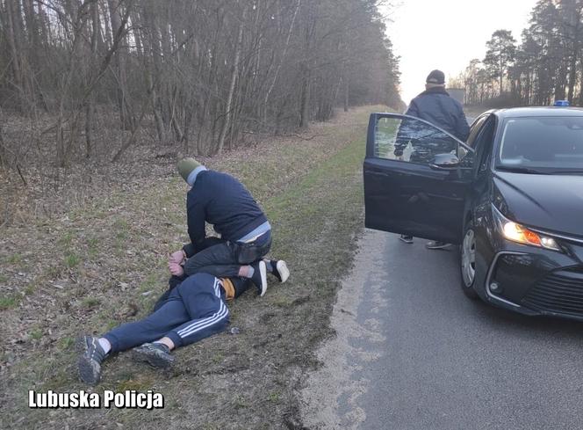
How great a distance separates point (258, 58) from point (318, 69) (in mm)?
8303

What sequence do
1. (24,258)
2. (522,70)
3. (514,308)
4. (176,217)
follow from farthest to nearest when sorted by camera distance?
1. (522,70)
2. (176,217)
3. (24,258)
4. (514,308)

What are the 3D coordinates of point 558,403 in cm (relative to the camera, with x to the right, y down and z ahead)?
(165, 116, 305)

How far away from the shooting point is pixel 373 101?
232 ft

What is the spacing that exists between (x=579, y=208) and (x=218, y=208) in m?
2.99

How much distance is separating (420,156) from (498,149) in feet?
3.00

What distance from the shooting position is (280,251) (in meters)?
6.32

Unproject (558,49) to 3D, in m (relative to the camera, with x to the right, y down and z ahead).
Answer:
(21.43, -13.23, 39.62)

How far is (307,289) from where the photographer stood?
4996mm

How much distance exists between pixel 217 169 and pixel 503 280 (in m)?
9.65

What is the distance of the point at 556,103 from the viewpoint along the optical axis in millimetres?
6402

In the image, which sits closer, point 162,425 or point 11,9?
point 162,425

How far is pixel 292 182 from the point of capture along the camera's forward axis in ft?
40.7

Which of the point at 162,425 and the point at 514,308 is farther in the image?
the point at 514,308

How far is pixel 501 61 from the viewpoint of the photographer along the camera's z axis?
224 feet

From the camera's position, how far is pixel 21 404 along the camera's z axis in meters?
3.32

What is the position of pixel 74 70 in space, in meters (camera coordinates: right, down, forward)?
(-4.54, -3.01, 10.32)

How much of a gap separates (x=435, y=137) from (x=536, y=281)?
242 cm

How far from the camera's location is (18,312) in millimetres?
4832

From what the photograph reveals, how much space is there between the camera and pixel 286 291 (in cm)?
497

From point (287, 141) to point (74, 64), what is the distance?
36.0 feet

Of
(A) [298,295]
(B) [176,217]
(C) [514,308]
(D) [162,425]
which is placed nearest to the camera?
(D) [162,425]

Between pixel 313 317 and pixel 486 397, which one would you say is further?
pixel 313 317
